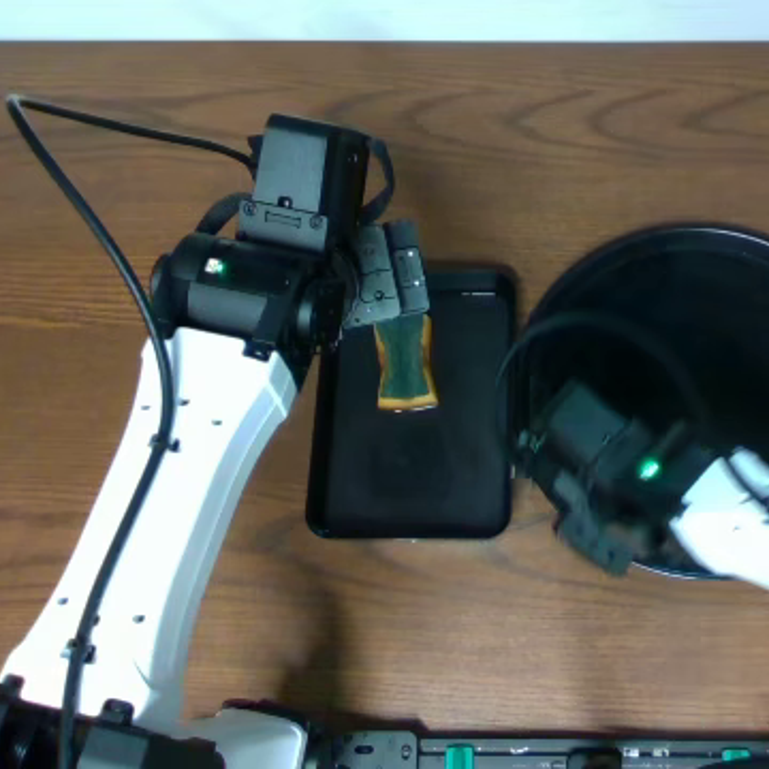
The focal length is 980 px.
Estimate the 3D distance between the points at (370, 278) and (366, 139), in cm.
12.5
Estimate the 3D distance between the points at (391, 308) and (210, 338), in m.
0.208
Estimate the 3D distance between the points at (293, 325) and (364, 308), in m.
0.177
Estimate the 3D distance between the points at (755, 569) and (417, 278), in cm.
30.5
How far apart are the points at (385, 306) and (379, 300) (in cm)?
0.6
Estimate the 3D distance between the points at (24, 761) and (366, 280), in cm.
35.0
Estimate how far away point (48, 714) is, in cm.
46.7
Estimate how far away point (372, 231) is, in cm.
66.0
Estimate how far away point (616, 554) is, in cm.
77.4
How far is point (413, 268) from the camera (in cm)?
68.6
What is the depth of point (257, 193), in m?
0.536
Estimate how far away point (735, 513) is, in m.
0.556
